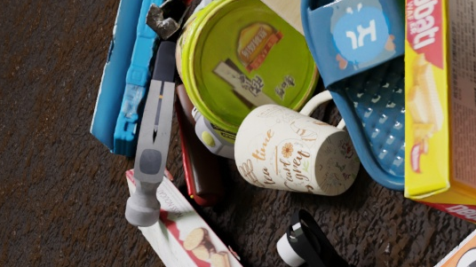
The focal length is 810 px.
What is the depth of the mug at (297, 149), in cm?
76.3
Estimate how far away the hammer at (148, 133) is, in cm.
95.0
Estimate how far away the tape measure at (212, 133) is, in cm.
88.4
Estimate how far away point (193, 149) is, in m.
0.90
